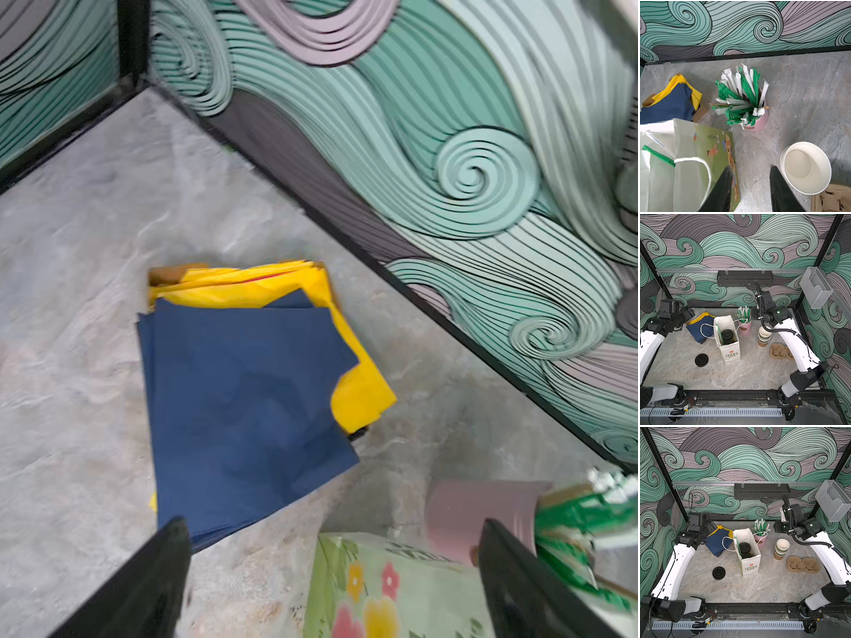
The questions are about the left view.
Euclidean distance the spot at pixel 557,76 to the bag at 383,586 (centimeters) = 46.0
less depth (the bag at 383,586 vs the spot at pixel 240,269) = bag at 383,586
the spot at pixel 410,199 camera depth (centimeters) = 50.8
